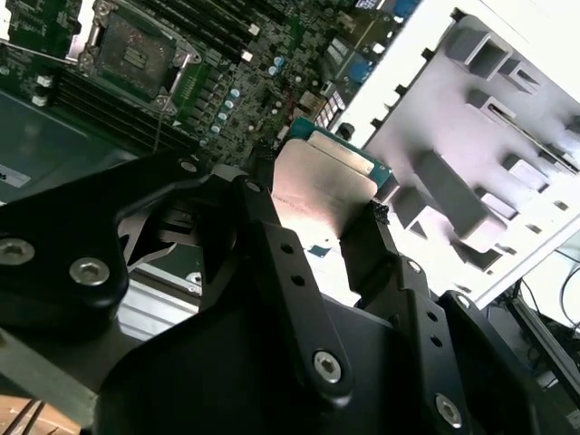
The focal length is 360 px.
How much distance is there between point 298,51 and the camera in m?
0.322

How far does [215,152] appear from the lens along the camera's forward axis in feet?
1.217

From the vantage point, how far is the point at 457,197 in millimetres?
315

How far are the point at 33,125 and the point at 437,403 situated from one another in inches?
15.07

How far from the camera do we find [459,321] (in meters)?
0.103

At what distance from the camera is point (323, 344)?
0.214 feet

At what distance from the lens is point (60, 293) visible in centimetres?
5.8

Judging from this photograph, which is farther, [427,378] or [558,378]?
[558,378]

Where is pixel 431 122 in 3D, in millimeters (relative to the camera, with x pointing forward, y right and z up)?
(373, 149, 97)

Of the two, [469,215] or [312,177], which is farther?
[469,215]

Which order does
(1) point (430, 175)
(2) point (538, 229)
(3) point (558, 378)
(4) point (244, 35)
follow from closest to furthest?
(4) point (244, 35), (1) point (430, 175), (2) point (538, 229), (3) point (558, 378)

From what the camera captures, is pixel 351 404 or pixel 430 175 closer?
pixel 351 404

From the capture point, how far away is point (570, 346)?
173.0 centimetres

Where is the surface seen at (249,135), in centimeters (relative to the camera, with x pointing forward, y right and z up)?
(36.1, -3.9, 8.1)

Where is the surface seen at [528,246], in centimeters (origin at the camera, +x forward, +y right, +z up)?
(46.4, 31.3, -3.9)

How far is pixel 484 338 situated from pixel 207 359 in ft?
0.248

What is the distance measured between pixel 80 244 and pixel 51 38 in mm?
340

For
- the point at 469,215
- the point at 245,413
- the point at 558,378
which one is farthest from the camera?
the point at 558,378

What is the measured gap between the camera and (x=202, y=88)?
0.333 m

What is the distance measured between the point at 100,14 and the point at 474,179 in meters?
0.406

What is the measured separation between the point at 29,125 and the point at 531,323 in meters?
1.436

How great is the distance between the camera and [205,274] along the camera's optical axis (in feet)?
0.345
